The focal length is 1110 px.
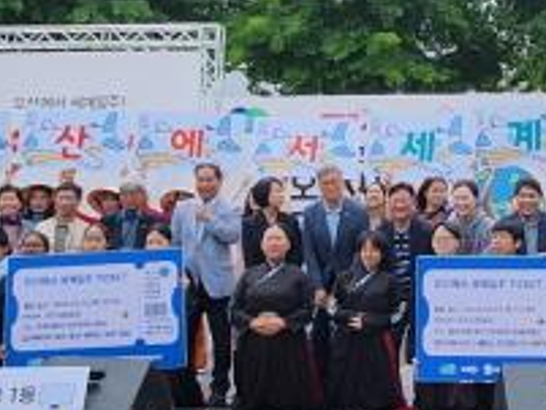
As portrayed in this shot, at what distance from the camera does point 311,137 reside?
391 inches

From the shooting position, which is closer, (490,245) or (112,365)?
(112,365)

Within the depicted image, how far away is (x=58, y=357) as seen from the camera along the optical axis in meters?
7.26

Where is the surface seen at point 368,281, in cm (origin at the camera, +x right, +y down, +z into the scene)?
(61, 48, 713)

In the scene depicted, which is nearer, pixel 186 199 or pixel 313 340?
pixel 313 340

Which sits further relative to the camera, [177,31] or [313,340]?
[177,31]

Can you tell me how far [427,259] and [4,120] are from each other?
17.2ft

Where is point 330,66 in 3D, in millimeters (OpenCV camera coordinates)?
(693, -1685, 13565)

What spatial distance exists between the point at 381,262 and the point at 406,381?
2412mm

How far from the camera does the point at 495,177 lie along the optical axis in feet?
31.1

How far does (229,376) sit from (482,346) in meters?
2.01

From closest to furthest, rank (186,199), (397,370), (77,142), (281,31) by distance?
(397,370) < (186,199) < (77,142) < (281,31)

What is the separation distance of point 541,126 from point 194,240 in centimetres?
327

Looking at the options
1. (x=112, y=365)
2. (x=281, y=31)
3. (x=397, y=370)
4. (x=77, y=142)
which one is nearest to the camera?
(x=112, y=365)

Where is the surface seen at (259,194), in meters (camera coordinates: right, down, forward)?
(-0.08, -0.08, 7.90)

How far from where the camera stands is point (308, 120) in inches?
392

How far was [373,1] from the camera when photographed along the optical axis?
13124 mm

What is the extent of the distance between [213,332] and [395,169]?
2.64 meters

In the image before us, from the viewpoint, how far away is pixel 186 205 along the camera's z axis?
27.2 ft

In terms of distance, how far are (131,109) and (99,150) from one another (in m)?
0.47

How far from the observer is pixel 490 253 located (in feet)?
23.8

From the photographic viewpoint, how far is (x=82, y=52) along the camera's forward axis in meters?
10.8

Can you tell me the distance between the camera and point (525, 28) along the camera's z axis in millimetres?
13057
